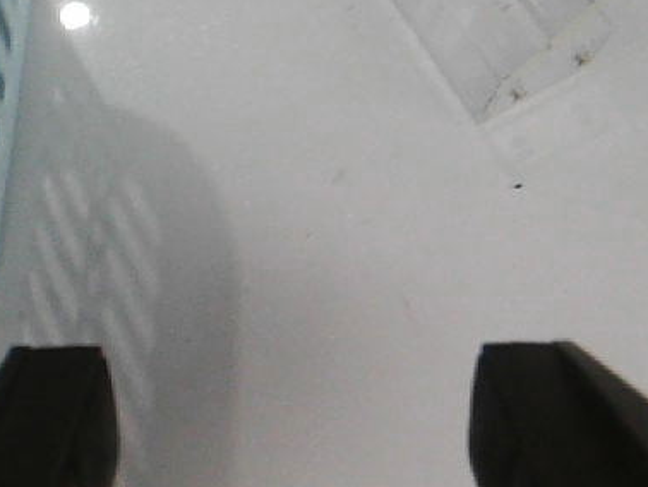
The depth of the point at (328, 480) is 30.9 cm.
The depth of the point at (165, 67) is 34.7 cm.
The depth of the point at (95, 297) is 31.9 cm.
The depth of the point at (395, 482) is 31.1 cm.
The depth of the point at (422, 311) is 32.8 cm.
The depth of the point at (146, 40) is 34.9 cm.
